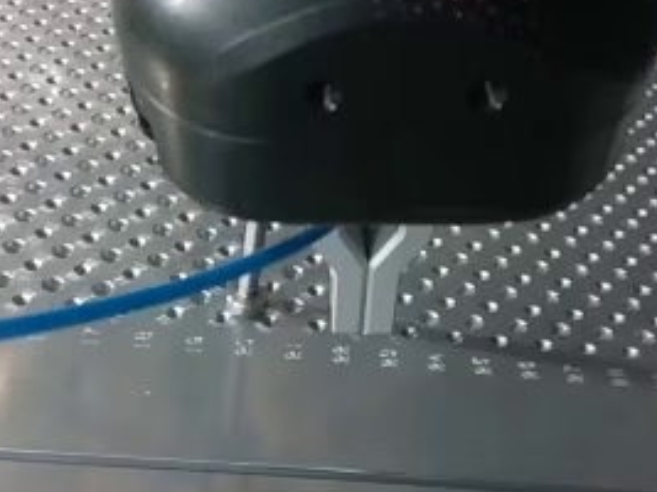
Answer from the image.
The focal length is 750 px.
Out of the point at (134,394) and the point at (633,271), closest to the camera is the point at (134,394).
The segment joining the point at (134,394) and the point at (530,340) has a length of 16.9cm.
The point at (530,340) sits 32.7cm from the camera.
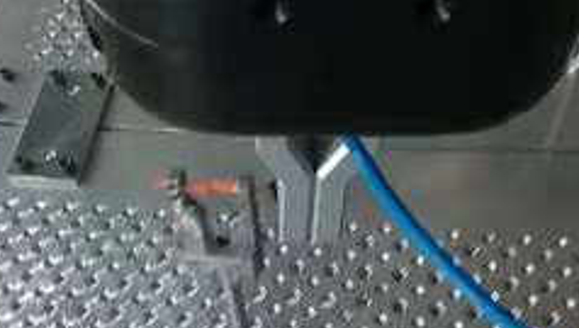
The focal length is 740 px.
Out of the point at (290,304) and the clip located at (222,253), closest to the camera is the clip located at (222,253).
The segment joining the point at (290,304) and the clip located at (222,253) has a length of 12.8cm.
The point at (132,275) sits 43.4cm from the camera.
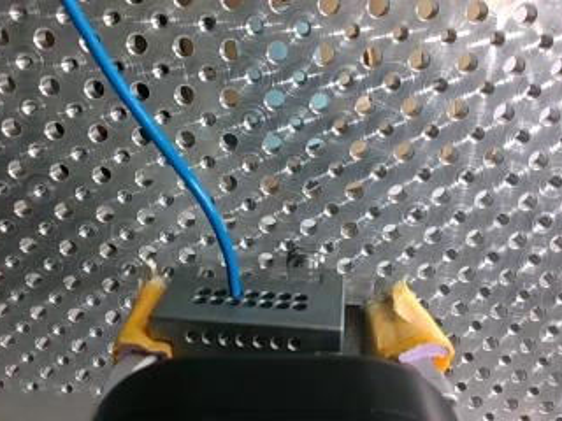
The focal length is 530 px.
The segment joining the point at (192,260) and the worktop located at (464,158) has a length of 14.0cm.
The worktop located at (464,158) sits 24.5cm from the camera.
